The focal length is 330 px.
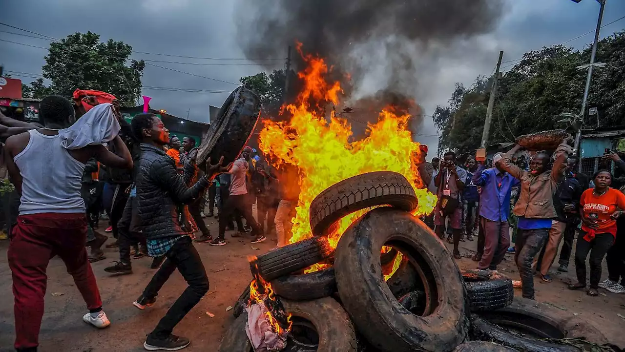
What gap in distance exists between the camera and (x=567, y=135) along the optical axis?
16.4ft

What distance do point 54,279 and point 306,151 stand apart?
460 centimetres

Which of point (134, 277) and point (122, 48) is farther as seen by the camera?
point (122, 48)

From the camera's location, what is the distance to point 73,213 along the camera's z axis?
3.24 meters

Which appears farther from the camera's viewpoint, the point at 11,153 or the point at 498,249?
the point at 498,249

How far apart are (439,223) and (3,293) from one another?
8.56 m

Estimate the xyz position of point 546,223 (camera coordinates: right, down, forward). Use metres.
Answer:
(3.68, 0.75, 5.14)

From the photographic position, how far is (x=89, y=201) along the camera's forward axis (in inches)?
277

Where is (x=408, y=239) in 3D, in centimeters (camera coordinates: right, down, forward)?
(99, 65, 334)

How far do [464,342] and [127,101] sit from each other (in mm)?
27451

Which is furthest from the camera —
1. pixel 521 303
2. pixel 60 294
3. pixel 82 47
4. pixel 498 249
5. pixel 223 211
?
pixel 82 47

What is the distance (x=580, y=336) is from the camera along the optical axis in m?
3.37

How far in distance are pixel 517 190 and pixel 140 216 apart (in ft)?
27.7

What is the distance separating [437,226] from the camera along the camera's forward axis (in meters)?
8.50

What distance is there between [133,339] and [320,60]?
5.44 m

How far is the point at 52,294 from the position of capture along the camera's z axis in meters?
4.72

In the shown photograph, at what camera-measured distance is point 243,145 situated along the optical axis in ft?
11.4

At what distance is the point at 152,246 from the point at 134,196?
8.60ft

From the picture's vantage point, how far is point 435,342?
2674mm

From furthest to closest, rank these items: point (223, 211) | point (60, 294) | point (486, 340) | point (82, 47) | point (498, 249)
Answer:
point (82, 47) > point (223, 211) > point (498, 249) > point (60, 294) > point (486, 340)

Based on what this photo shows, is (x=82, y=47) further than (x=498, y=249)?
Yes

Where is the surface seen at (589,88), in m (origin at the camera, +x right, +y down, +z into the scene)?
(14.69, -4.66, 17.30)

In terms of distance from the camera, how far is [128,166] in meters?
3.59
